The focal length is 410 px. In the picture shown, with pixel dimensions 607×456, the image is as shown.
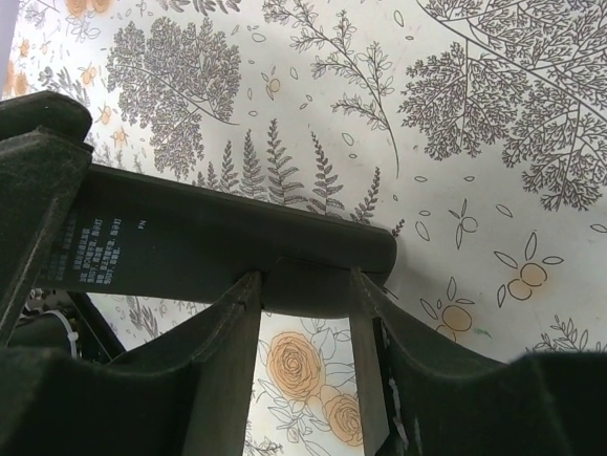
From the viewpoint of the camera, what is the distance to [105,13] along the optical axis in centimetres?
33.4

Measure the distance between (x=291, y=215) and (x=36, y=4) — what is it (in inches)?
16.64

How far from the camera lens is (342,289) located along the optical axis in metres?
0.166

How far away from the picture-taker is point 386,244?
171 mm

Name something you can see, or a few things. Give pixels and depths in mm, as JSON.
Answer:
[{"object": "remote control", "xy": [203, 247], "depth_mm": 136}]

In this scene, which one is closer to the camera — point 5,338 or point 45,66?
point 5,338

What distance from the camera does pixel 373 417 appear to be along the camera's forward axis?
0.310 ft

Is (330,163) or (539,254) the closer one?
(539,254)

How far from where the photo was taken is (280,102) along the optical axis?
0.231 m

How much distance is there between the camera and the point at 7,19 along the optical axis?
1.491ft

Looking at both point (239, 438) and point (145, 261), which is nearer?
point (239, 438)

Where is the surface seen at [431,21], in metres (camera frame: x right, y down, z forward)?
(0.056, -0.091, 0.180)

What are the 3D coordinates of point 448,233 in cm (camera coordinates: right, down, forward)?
(6.3, 0.2, 18.0)

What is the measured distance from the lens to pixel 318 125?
0.713 feet

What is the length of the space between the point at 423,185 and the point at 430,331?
0.348 ft

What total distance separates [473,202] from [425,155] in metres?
0.030

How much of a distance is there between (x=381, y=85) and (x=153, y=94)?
0.181 m

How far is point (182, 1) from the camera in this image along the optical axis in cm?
27.7
